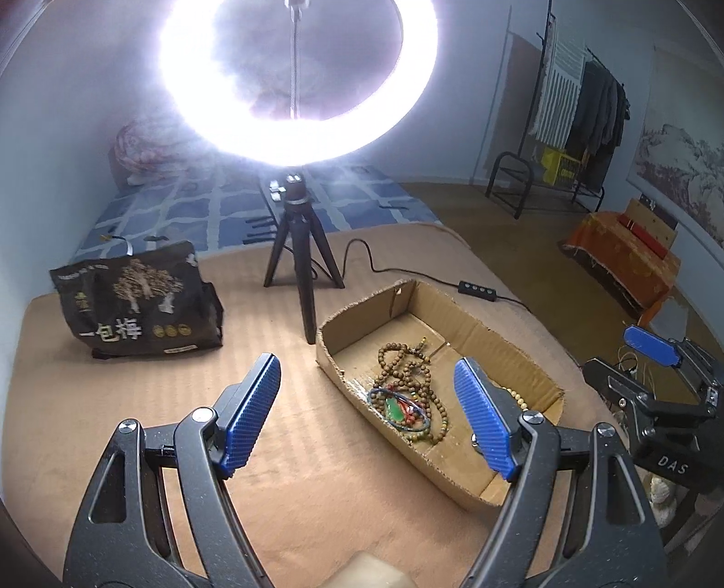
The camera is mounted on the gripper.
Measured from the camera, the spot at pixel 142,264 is 9 in away.
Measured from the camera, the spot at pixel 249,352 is 13 in away.
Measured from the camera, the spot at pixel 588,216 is 45 in away.
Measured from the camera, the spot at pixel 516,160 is 66 in away.
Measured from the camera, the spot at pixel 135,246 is 18 in away.
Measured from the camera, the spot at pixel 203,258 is 18 in away.
